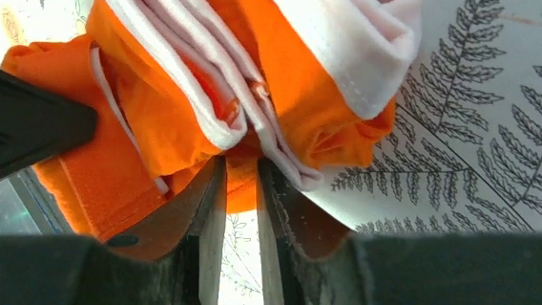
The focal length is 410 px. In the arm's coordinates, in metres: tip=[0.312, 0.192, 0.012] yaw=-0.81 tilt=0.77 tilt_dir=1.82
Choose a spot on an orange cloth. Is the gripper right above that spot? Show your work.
Orange cloth: at (97, 179)
Going straight down, the gripper lands at: (241, 163)
Error right in the image ≈ -0.055 m
Error up in the image ≈ -0.019 m
Image right, in the arm's axes = (cos(yaw), sin(yaw)) = (cos(-0.81), sin(-0.81)) = (0.689, -0.724)
Image up, in the arm's axes = (-sin(yaw), cos(yaw)) = (0.724, 0.689)
Move = error right * image right + error up * image up = -0.055 * (0.689, -0.724) + (-0.019) * (0.724, 0.689) = (-0.052, 0.027) m
New position = tip + move = (0.312, 0.192) + (-0.052, 0.027) = (0.260, 0.219) m
Distance to move = sqrt((-0.052)^2 + 0.027^2) = 0.059 m
Lined up (within 0.02 m)? 0.059 >= 0.02, so no
